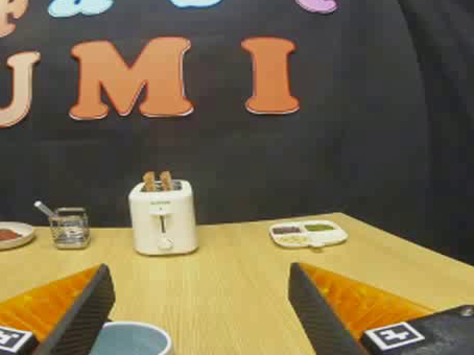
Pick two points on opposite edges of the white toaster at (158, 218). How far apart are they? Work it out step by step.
True span ≈ 11.7 cm
Opposite edges: (132, 221), (193, 215)
Span in pixels = √((193 − 132)² + (221 − 215)²) = 61 px
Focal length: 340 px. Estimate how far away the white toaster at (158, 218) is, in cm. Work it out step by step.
Distance from the camera = focal length × true span / span in pixels = 340 × 11.7 / 61 = 65.2 cm
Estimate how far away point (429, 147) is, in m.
0.882
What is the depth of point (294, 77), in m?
0.897
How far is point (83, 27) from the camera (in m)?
0.907
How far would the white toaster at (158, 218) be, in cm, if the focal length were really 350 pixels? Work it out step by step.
Distance from the camera = focal length × true span / span in pixels = 350 × 11.7 / 61 = 67.1 cm
